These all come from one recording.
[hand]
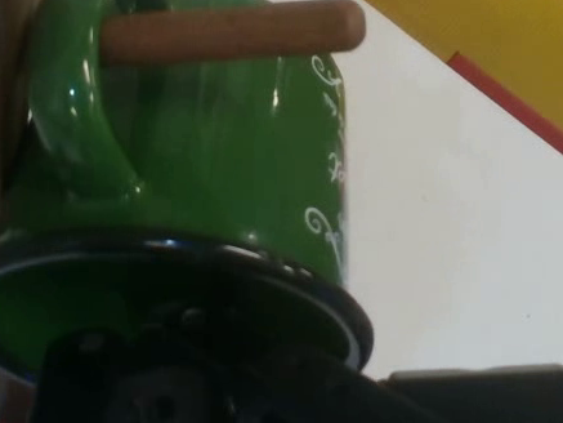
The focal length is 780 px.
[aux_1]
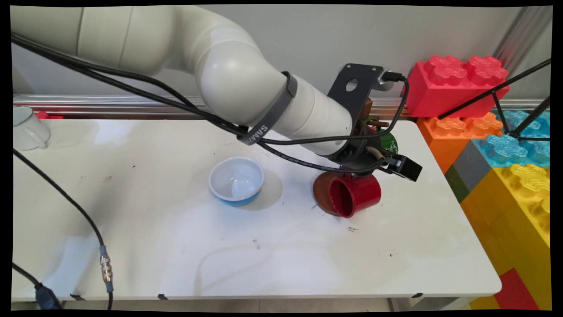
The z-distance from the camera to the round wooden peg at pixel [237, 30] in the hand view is 13.4cm.
